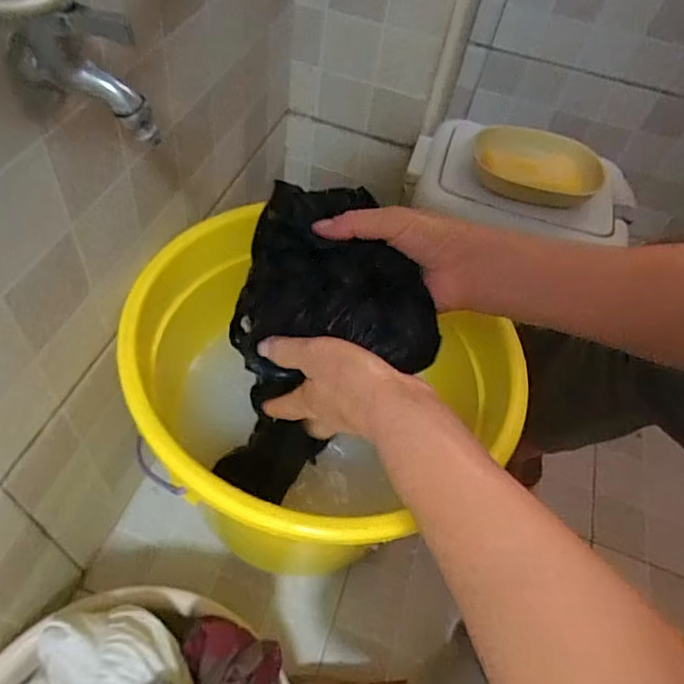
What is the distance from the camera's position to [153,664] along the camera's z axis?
18.28 inches

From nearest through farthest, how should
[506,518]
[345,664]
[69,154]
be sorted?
[506,518] → [69,154] → [345,664]

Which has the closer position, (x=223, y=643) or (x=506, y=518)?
(x=506, y=518)

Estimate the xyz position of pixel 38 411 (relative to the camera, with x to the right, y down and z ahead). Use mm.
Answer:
(-249, 57, 437)

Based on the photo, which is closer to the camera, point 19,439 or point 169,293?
point 19,439

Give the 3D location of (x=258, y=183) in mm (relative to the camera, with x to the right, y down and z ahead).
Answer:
(-129, -245, 822)

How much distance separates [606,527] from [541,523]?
0.624 meters

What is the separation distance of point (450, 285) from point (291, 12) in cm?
44.8

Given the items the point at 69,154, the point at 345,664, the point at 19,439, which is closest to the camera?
the point at 69,154

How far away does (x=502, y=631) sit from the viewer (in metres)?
0.233

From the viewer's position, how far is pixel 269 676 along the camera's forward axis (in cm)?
49.7

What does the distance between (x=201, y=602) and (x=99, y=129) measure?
453mm

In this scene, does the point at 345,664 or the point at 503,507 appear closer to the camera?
the point at 503,507

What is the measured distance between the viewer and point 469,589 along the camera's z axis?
0.828 ft

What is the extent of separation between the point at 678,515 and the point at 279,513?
682 mm

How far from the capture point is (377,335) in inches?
14.44

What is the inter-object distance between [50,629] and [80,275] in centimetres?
30.6

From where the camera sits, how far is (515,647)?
22.7cm

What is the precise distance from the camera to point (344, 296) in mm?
364

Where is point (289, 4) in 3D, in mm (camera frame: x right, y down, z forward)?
(-61, -391, 606)

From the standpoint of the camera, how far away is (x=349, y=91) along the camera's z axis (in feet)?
2.359

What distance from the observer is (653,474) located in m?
0.844

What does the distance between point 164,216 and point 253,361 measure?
0.729 feet
